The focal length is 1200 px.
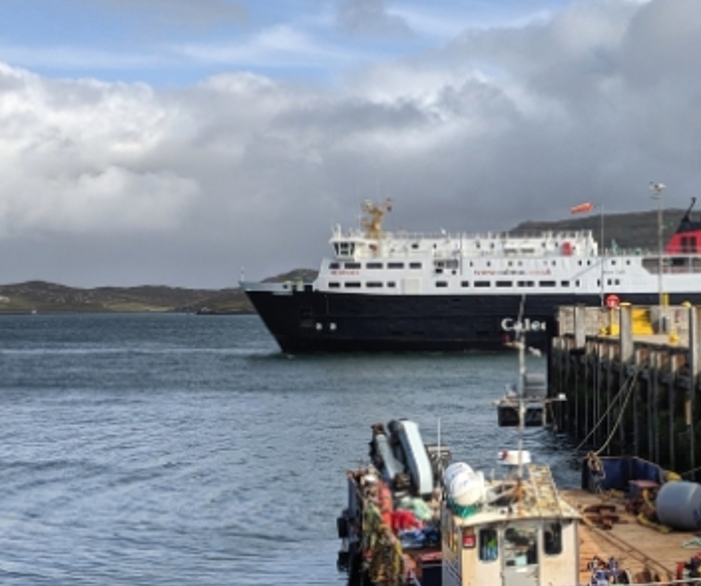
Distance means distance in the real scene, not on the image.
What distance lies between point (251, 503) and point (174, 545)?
5789mm

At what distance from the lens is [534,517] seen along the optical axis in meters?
16.5

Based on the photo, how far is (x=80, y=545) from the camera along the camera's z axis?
98.5 feet

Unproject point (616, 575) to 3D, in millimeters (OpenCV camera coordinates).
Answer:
(3851, 4094, 17092)

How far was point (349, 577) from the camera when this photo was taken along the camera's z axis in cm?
2496

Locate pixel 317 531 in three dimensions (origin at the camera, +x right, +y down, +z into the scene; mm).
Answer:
(-828, 6109, 30889)

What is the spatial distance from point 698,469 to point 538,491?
446 inches

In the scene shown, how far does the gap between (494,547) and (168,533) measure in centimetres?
1630

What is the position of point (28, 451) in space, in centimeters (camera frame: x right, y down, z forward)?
(-1265, 628, 4872)

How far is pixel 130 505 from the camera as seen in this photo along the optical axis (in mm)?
35523

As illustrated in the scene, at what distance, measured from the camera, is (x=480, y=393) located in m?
65.1

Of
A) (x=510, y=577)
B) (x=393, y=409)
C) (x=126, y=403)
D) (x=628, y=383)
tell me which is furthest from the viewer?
(x=126, y=403)

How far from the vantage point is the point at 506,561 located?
1659cm

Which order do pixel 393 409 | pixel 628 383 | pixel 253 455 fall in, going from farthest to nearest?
pixel 393 409 → pixel 253 455 → pixel 628 383

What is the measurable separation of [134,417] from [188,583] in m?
36.1

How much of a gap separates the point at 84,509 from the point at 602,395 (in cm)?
1797

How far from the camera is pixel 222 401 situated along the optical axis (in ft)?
221

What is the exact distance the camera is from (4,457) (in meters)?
47.1

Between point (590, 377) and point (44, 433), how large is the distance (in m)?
24.9

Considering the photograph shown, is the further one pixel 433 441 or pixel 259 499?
pixel 433 441

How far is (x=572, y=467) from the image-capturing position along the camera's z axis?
38.8 metres

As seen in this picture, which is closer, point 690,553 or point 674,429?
point 690,553
